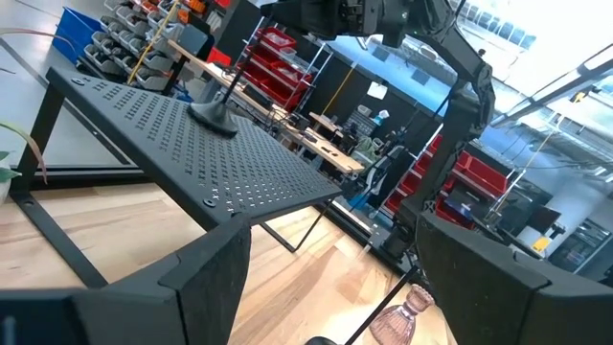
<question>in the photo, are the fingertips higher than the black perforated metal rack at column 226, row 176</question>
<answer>No.</answer>
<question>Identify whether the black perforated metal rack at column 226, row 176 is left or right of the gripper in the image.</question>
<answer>Left.</answer>
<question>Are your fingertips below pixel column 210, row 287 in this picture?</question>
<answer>No.</answer>
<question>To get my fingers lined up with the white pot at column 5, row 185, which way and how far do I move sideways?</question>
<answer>305 millimeters to the left.</answer>
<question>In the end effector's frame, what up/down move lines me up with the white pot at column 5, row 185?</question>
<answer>55 millimeters down.</answer>
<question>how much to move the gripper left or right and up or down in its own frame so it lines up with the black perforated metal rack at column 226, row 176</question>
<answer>85 millimeters to the left, 41 millimeters down.</answer>
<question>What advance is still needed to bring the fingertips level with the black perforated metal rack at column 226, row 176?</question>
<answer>166 millimeters.</answer>
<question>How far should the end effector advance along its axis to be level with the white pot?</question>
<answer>178 millimeters.</answer>
